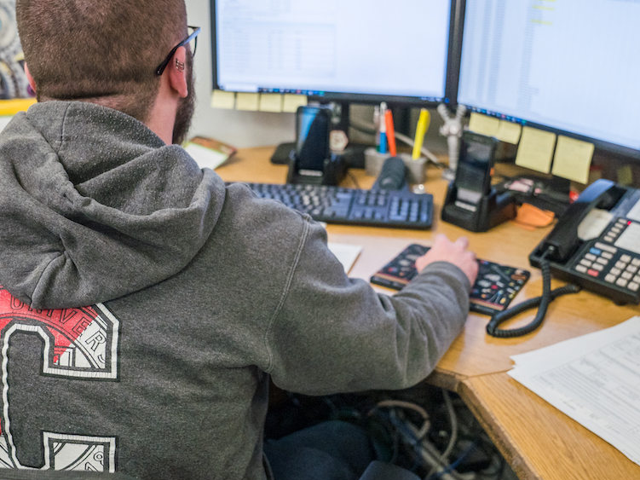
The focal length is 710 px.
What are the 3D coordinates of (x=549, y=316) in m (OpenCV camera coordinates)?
(0.38, 0.13, 1.17)

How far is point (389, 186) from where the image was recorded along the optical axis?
1.63 meters

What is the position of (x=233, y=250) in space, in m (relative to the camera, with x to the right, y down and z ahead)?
(-0.10, 0.01, 0.80)

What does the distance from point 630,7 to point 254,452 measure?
3.32 ft

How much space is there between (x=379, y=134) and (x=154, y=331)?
1120 millimetres

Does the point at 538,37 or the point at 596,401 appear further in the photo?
the point at 538,37

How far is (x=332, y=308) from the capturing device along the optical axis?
2.80 feet

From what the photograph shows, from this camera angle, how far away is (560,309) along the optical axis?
1.19 meters

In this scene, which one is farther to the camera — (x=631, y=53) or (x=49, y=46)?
(x=631, y=53)

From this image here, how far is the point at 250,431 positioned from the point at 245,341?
196 millimetres

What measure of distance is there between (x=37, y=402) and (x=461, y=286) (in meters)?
0.67

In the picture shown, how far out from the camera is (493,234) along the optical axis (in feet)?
4.79

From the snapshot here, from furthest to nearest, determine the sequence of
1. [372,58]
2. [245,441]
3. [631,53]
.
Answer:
[372,58] > [631,53] > [245,441]

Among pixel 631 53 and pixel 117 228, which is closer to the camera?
pixel 117 228

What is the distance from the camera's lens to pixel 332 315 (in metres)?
0.86

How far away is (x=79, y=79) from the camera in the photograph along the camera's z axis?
0.88 meters

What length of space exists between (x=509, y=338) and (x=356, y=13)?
859 millimetres

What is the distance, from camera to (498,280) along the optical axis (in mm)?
1245

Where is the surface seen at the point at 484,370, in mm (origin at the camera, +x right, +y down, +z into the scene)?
(244, 193, 1043)

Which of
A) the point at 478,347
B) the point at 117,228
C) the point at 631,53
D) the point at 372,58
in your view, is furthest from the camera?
the point at 372,58

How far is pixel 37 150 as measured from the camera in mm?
794

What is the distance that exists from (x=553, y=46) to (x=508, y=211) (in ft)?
1.14

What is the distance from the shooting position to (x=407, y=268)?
4.18 feet
